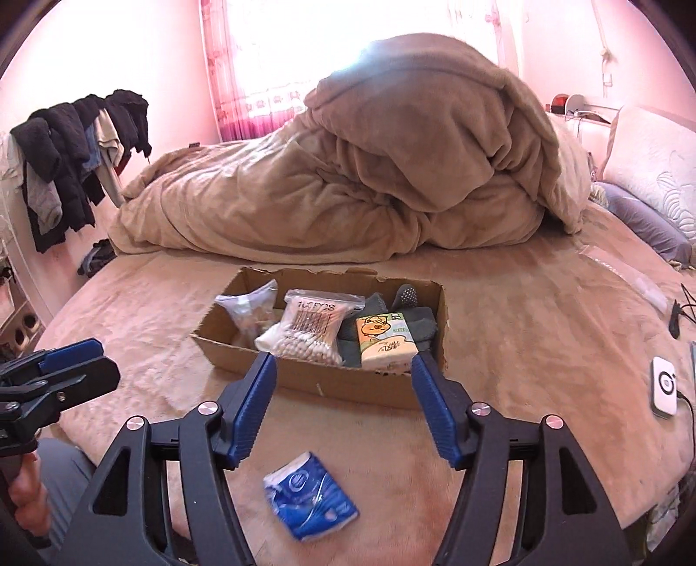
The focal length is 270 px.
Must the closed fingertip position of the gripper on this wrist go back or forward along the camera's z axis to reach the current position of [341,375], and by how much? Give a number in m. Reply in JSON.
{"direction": "forward", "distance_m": 0.083}

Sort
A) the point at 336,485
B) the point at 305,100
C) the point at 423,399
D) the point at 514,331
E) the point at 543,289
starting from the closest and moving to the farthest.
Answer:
the point at 423,399 < the point at 336,485 < the point at 514,331 < the point at 543,289 < the point at 305,100

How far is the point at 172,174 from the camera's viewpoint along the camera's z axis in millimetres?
615

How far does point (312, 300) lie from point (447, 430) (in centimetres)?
21.7

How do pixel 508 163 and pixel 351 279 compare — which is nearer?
pixel 351 279

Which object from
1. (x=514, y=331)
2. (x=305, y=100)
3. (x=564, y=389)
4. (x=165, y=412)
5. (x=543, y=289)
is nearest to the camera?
(x=564, y=389)

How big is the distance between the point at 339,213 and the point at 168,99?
258.9 centimetres

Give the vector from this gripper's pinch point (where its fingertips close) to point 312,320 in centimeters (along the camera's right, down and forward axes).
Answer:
(-3.1, -0.4, 12.3)

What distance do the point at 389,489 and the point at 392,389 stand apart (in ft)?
0.294

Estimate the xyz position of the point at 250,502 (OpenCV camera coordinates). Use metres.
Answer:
(-0.084, 0.195, 0.172)

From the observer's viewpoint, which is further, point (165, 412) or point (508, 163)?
point (508, 163)

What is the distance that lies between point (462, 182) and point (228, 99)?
9.942 feet

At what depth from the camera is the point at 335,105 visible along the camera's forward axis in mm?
320

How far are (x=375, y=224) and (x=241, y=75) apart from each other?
9.490ft

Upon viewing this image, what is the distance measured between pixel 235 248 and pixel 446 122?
1.395 feet

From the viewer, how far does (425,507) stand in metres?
0.155

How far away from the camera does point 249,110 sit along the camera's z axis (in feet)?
7.517

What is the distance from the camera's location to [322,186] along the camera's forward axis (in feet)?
1.462

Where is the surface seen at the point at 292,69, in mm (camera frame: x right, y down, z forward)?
(-516, -2156, 1995)

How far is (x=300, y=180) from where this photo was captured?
1.396ft

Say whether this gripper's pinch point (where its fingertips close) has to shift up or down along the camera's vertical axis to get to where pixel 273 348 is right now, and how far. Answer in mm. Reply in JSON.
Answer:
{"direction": "down", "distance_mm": 23}

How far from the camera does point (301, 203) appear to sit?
16.77 inches

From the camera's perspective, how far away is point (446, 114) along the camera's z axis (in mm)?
259

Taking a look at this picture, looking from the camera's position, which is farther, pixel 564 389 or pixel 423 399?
pixel 564 389

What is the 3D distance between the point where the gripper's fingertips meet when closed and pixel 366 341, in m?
0.096

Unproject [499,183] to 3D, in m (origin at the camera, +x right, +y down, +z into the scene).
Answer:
(0.279, -0.182, 0.399)

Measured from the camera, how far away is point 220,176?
0.502 meters
